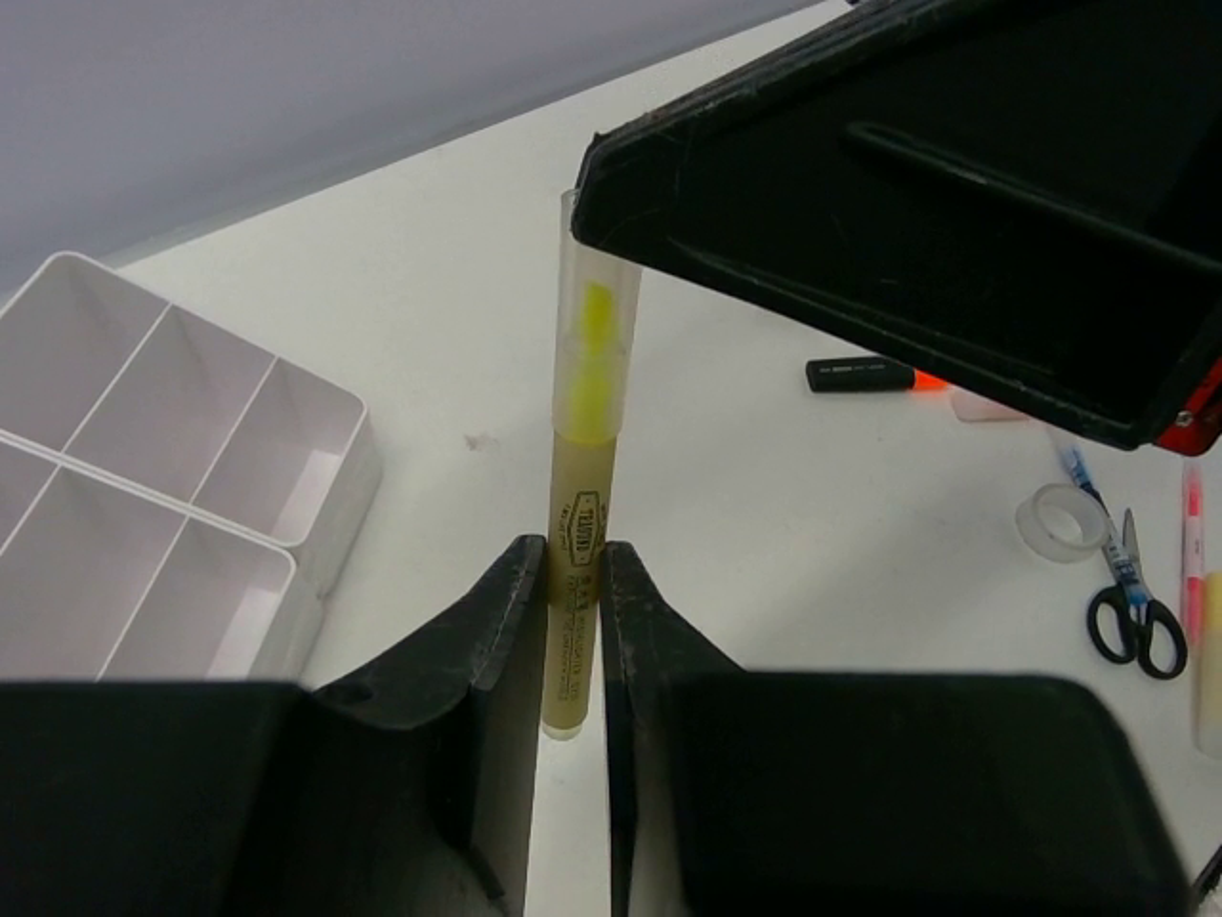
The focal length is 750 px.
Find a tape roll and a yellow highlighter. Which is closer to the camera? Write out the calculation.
Tape roll: at (1045, 533), depth ≈ 47.2 cm
Yellow highlighter: at (600, 285), depth ≈ 11.0 cm
Compare the depths: 11.0 < 47.2
Closer to the camera: yellow highlighter
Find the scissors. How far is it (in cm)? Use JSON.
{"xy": [1138, 612], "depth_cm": 46.2}
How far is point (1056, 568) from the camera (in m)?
0.475
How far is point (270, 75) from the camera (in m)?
0.514
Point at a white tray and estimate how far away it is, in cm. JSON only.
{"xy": [125, 386], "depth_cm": 34.7}
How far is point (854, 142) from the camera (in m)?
0.091
